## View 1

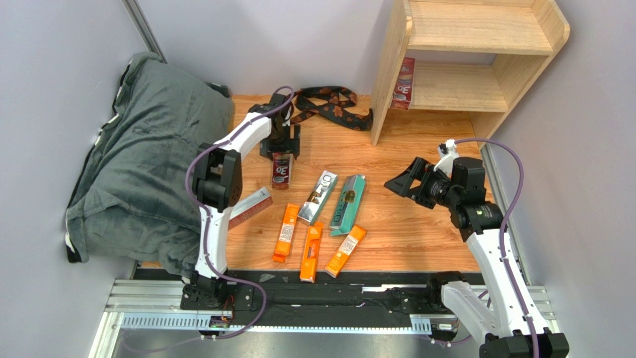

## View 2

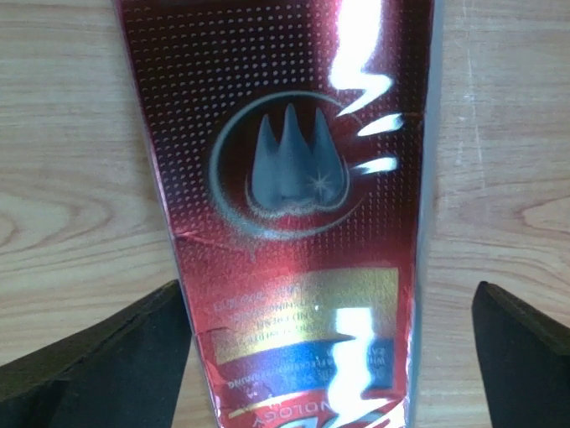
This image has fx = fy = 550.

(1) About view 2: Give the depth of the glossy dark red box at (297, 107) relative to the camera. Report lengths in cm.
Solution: 10.8
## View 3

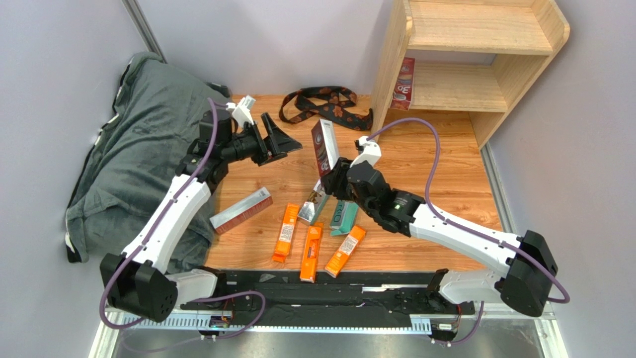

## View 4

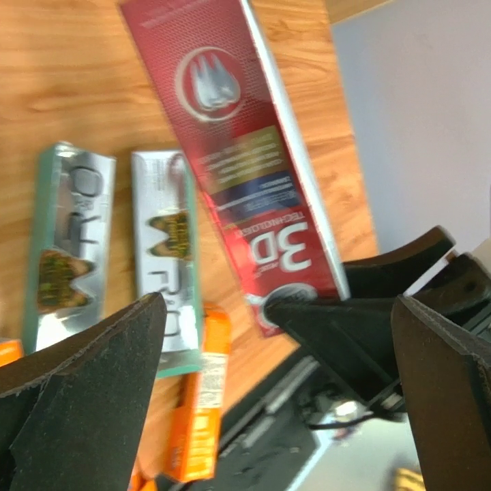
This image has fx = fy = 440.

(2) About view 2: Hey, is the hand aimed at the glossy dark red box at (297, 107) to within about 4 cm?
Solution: no
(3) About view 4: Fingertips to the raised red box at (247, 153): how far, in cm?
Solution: 10.3
